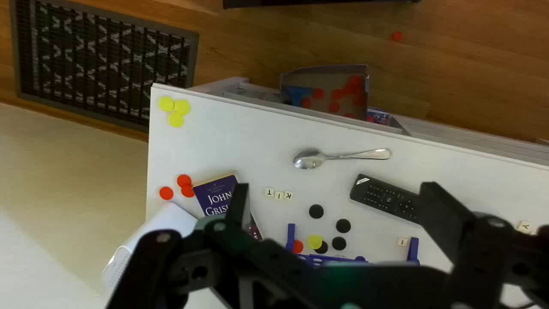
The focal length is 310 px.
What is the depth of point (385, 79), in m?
1.150
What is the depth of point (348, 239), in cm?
69.8
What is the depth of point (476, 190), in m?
0.613
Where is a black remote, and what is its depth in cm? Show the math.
Pixel: (386, 198)
Edge pixels: (382, 211), (392, 185)
Span in pixels = √((392 − 382)² + (211 − 185)²) = 28 px
Physical span ≈ 5.7 cm
Depth = focal length × physical span ÷ span in pixels = 310 × 5.7 ÷ 28 = 63.1 cm
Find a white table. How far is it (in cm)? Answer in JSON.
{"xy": [240, 137], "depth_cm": 66.0}
